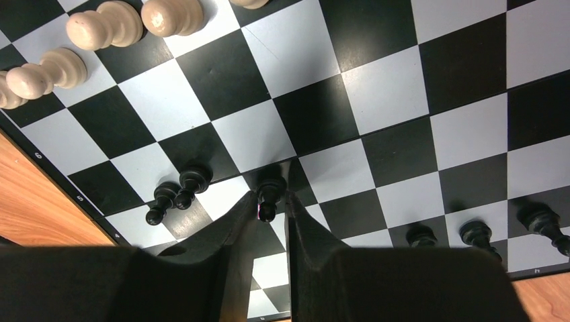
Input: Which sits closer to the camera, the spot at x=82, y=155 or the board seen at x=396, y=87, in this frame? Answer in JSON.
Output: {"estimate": "board seen at x=396, y=87"}
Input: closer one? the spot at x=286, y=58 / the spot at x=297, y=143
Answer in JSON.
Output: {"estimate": "spot at x=286, y=58"}
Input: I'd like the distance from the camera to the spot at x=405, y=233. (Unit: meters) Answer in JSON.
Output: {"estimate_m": 0.169}
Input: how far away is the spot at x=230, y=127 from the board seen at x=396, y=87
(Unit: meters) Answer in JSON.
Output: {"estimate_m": 0.077}
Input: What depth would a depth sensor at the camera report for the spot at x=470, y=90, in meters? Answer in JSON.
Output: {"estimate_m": 0.122}
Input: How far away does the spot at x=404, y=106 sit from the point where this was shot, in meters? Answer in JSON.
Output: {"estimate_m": 0.127}
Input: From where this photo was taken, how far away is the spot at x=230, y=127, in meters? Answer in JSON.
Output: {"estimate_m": 0.138}
